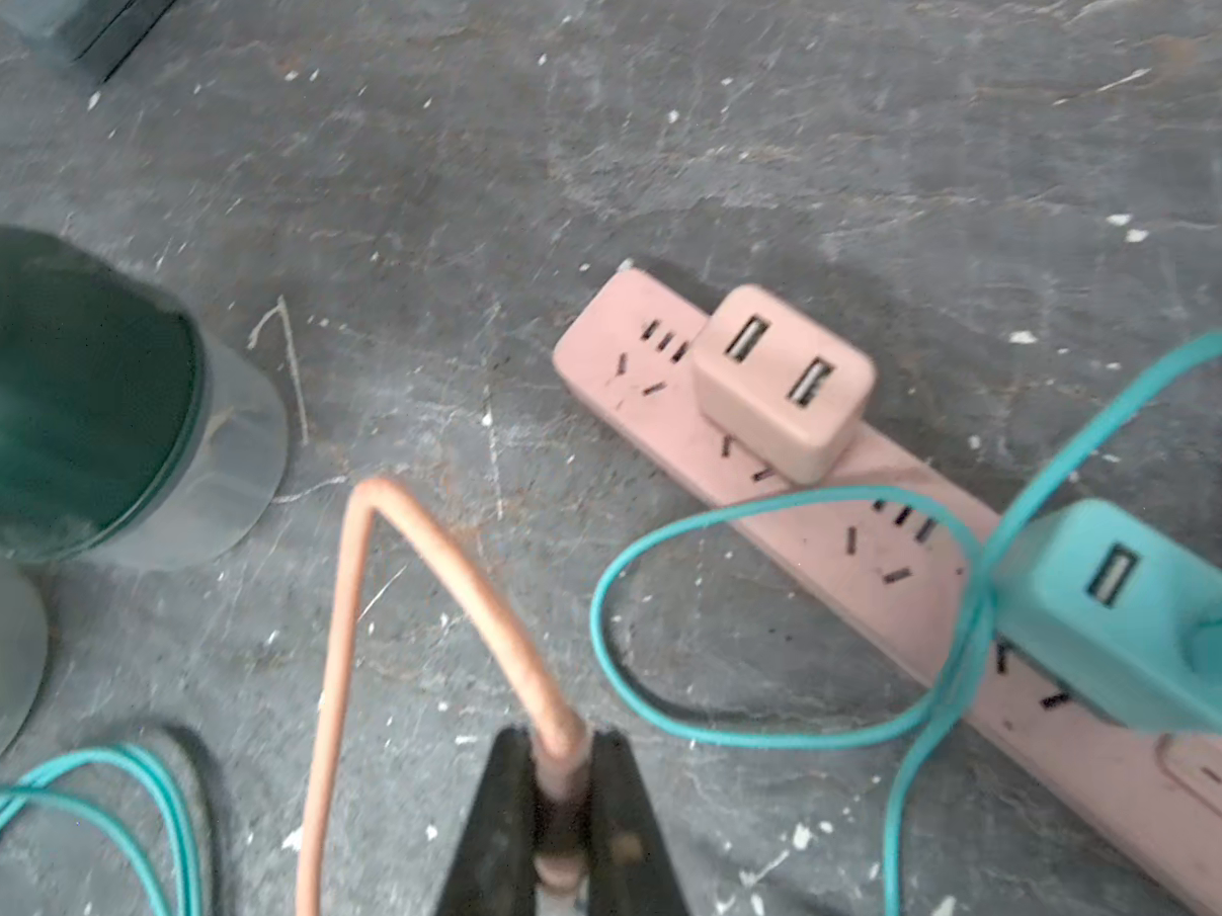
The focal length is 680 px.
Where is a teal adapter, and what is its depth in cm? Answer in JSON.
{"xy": [1111, 597], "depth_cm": 13.4}
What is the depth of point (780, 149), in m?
0.273
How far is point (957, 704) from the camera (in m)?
0.169
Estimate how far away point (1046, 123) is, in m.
0.252
